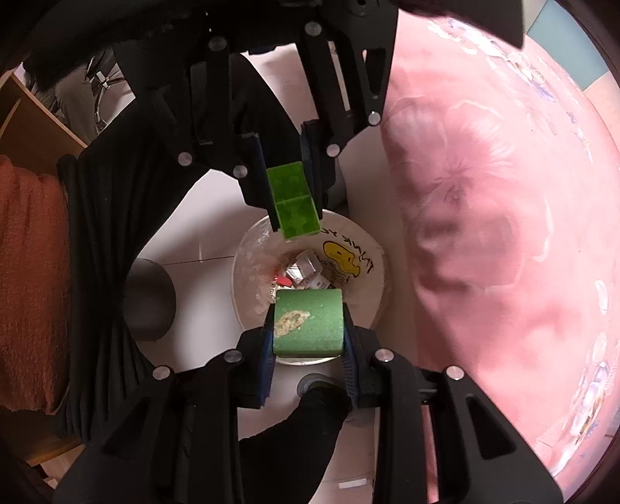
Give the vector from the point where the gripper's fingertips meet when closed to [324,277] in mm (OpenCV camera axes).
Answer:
(42, 22, 452)

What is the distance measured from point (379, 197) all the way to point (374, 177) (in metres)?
0.039

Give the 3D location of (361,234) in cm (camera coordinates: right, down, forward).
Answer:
(8.9, -3.2, 38.4)

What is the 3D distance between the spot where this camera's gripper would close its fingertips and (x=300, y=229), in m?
0.050

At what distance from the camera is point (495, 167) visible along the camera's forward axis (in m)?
0.107

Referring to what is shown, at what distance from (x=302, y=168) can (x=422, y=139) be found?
0.296 feet

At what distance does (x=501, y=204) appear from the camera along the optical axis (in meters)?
0.105

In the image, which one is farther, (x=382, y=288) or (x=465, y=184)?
(x=382, y=288)

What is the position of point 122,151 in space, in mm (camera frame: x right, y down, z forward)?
(-232, -128, 209)

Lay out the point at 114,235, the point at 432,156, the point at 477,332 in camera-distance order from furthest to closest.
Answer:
the point at 114,235 > the point at 432,156 > the point at 477,332

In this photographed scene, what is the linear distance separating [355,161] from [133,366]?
22.22 inches

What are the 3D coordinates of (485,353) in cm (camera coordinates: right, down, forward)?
(10.5, 5.9, 10.2)

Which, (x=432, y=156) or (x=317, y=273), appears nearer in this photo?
(x=432, y=156)

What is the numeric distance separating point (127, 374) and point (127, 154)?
0.909 feet

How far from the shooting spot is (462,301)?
122 millimetres

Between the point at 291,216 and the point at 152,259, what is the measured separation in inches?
28.11

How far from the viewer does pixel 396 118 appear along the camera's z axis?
15.3cm

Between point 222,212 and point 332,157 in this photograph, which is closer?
point 332,157

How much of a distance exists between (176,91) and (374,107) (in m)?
0.090

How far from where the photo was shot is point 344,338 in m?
0.091

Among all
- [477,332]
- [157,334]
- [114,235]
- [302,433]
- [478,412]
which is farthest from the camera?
[157,334]

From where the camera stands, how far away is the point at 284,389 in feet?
1.904

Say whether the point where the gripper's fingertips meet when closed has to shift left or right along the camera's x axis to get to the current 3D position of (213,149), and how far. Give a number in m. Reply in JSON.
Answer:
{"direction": "left", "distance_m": 0.043}

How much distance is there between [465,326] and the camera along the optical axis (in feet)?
0.382

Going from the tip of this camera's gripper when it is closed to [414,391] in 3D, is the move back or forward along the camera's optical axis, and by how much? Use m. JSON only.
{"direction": "back", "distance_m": 0.074}

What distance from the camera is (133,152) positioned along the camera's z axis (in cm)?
21.9

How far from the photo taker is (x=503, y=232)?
10.3 centimetres
